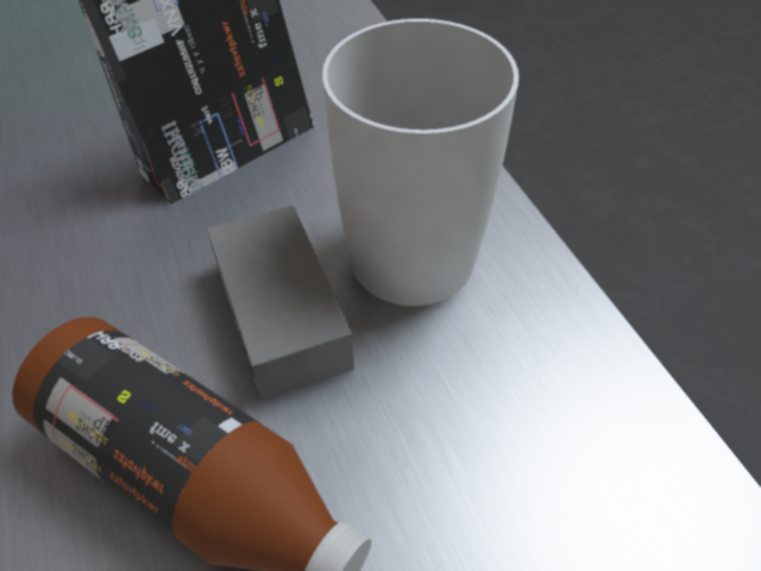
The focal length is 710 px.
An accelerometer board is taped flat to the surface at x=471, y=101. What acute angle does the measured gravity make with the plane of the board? About 2°.
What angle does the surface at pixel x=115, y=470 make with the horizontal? About 60°.
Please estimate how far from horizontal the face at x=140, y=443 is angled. About 26°.
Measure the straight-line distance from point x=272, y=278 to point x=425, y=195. About 3.9 in.
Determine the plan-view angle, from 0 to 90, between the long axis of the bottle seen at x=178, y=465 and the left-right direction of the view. About 34°.
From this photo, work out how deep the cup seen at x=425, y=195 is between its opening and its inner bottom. About 4.8 in.
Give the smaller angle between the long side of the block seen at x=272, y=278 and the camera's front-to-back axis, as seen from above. About 21°.
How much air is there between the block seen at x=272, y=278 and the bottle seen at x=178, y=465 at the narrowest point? About 0.8 in.
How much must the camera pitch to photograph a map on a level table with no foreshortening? About 39°.
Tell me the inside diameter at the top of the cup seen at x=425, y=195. About 3.4 in.
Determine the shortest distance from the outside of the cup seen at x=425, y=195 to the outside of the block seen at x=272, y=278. About 0.8 in.
